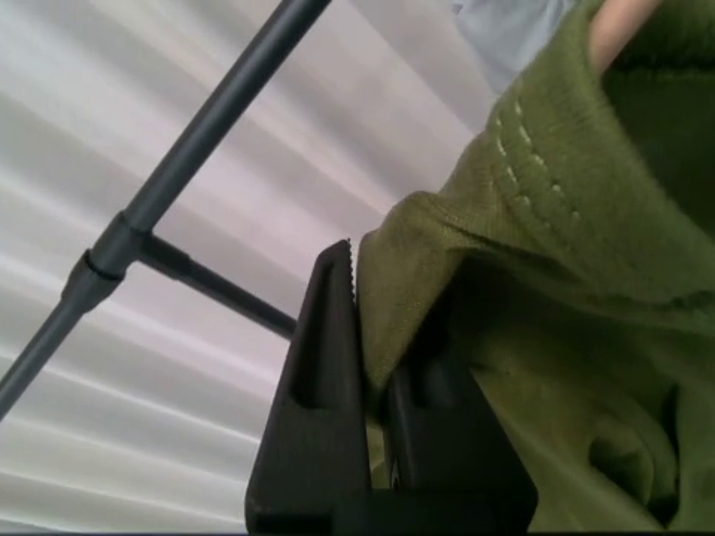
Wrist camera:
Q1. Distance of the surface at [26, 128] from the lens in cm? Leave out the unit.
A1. 84.3

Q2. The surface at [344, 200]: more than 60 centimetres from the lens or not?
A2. Yep

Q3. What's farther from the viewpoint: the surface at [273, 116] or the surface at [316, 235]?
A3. surface at [316, 235]

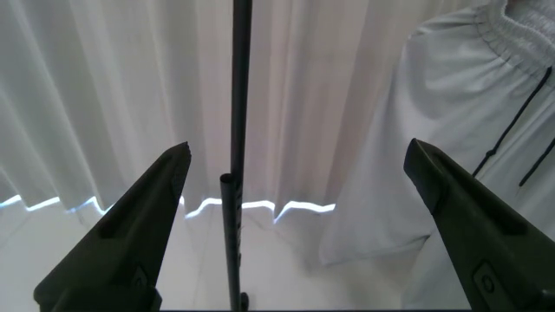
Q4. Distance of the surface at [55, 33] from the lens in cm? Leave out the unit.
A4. 90.6

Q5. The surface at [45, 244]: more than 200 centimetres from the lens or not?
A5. Nope

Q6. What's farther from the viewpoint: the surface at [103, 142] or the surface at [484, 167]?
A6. surface at [103, 142]

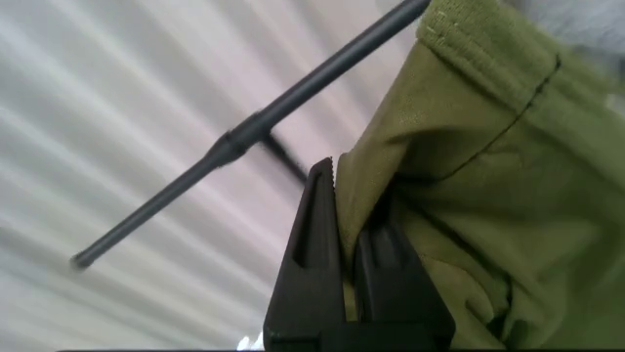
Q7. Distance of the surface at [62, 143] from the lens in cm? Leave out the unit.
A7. 101.3

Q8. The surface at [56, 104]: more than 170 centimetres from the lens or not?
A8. Nope

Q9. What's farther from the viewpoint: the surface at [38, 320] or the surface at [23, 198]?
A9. surface at [38, 320]

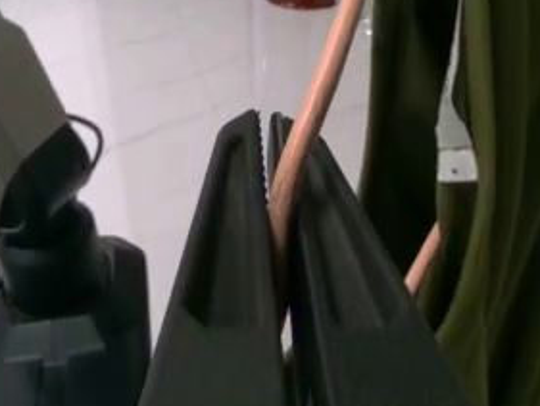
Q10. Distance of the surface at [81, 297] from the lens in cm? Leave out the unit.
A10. 51.4

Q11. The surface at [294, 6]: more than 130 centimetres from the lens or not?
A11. Yep

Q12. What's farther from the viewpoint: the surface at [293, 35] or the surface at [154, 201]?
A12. surface at [293, 35]

